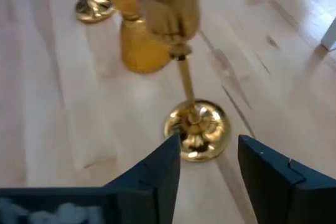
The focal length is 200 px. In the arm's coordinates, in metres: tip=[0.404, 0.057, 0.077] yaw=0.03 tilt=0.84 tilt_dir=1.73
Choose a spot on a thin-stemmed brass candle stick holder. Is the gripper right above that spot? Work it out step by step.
Thin-stemmed brass candle stick holder: at (195, 127)
Going straight down, the gripper lands at: (220, 175)
Offset right in the picture ~ -0.023 m
Offset up in the picture ~ 0.046 m
Picture right, in the arm's axes = (cos(yaw), sin(yaw)) = (cos(0.03), sin(0.03)) = (1.000, 0.030)
Picture up, in the arm's axes = (-sin(yaw), cos(yaw)) = (-0.030, 1.000)
Move = offset right * picture right + offset up * picture up = -0.023 * (1.000, 0.030) + 0.046 * (-0.030, 1.000) = (-0.024, 0.045) m
New position = tip + move = (0.404, 0.057) + (-0.024, 0.045) = (0.380, 0.102) m
Length of the move = sqrt((-0.024)**2 + 0.045**2) = 0.051 m
Lined up (within 0.02 m)? 0.051 >= 0.02, so no
